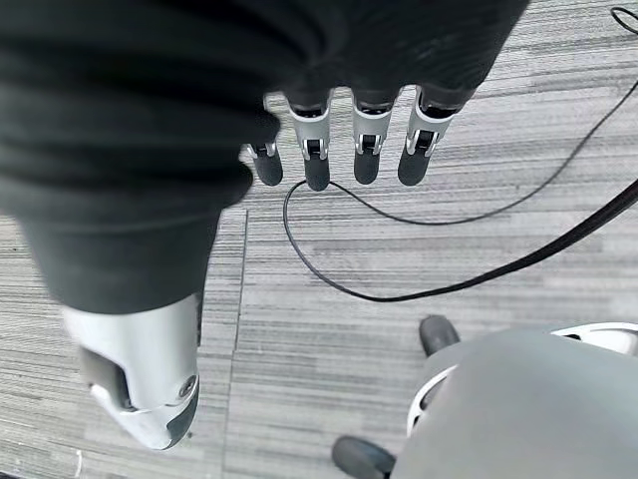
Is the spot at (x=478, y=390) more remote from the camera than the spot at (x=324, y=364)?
no
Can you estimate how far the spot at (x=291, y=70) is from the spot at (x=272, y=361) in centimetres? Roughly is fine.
Straight-line distance, the spot at (x=272, y=361) to the spot at (x=291, y=70): 64 cm.
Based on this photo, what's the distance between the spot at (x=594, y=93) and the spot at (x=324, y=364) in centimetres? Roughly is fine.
From the spot at (x=594, y=93) to the spot at (x=324, y=364) it is 70 cm.
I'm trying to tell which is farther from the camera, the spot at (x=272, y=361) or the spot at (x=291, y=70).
Checking the spot at (x=272, y=361) against the spot at (x=291, y=70), the farther from the camera turns out to be the spot at (x=272, y=361).
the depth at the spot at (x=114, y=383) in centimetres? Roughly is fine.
Looking through the camera, the spot at (x=114, y=383) is about 8 cm away.
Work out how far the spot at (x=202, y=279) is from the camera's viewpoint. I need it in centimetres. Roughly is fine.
The spot at (x=202, y=279) has a depth from the camera of 8 cm.
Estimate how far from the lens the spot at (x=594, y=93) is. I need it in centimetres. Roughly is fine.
The distance between the lens and the spot at (x=594, y=93) is 56 cm.
